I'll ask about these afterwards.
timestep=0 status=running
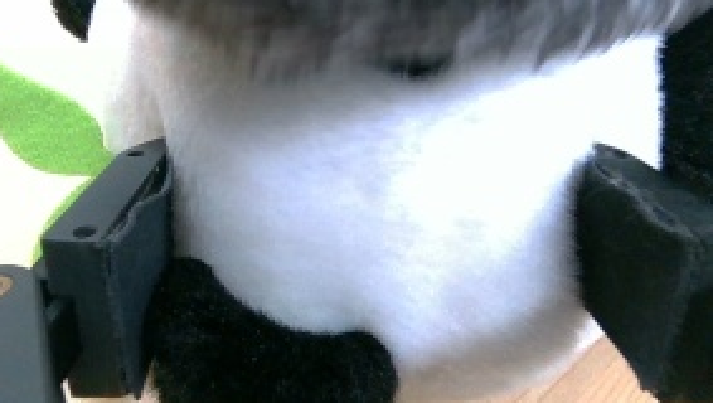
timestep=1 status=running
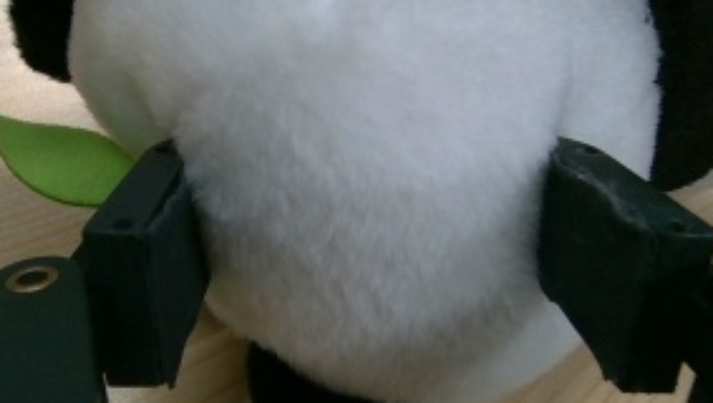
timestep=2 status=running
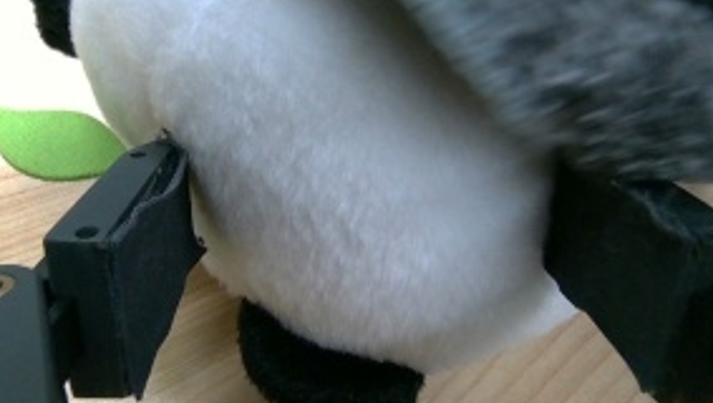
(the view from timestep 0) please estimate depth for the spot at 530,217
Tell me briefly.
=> Roughly 85 mm.
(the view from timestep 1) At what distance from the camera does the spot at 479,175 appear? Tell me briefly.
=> Depth: 79 mm.
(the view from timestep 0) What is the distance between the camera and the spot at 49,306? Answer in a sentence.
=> That's 68 mm.
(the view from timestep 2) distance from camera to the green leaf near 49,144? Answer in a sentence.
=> I'd say 166 mm.
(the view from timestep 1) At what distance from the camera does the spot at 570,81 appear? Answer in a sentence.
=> Its depth is about 91 mm.
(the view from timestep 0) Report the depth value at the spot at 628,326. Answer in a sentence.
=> The depth is 81 mm.
